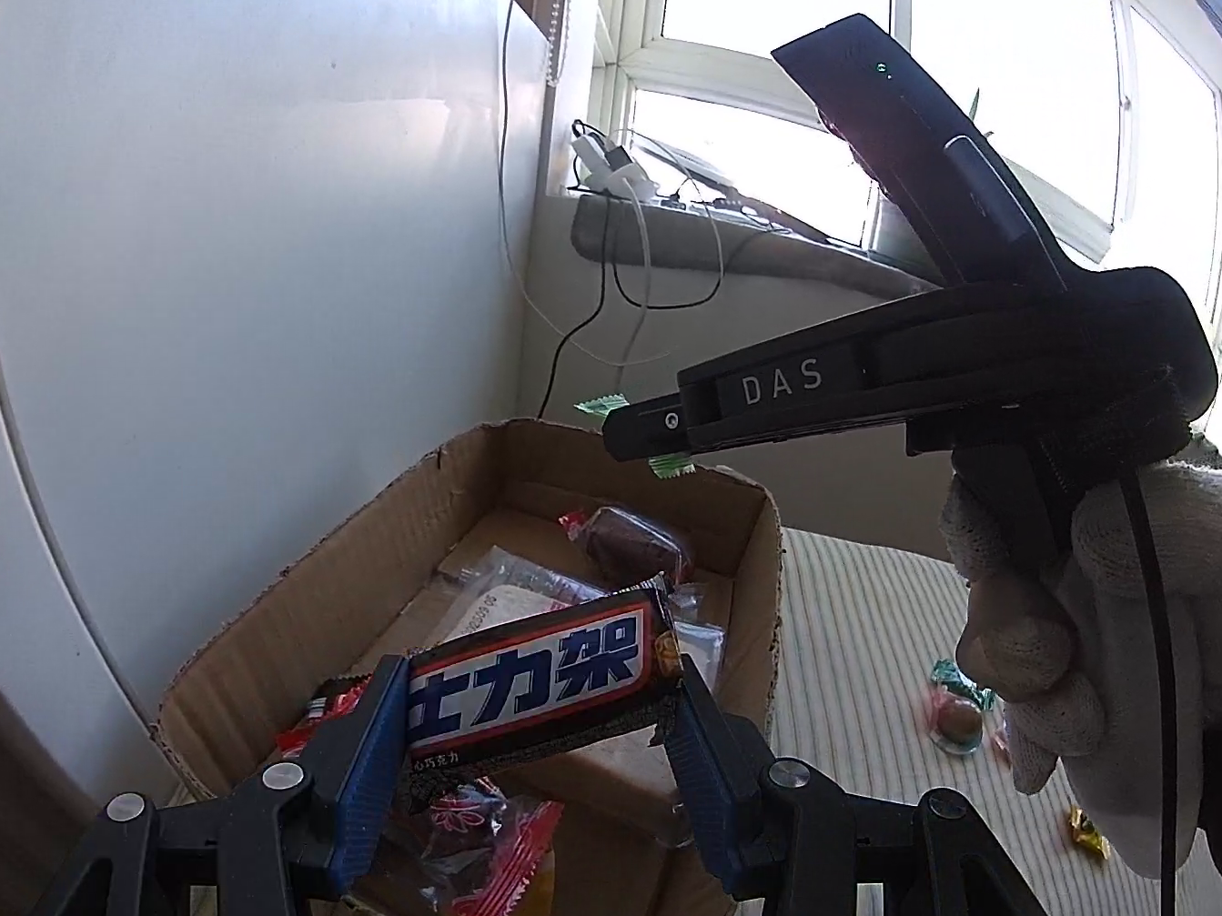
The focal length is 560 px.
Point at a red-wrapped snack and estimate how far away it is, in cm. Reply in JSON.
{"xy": [630, 548], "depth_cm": 27.8}
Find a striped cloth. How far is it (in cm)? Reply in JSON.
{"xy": [867, 614], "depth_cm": 29.7}
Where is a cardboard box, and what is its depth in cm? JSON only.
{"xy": [640, 913], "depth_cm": 15.2}
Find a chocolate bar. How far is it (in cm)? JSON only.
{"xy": [549, 683], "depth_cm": 10.6}
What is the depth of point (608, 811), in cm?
16.9
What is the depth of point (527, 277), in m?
0.625
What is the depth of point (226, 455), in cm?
19.1
